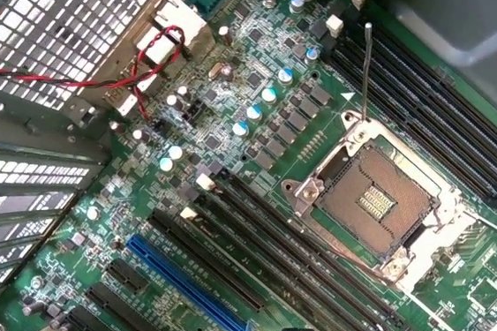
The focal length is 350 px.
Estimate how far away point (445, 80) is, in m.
0.206
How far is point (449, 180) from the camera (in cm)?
21.6
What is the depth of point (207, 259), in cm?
21.5
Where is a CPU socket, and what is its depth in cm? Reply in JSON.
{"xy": [372, 199], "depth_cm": 21.6}
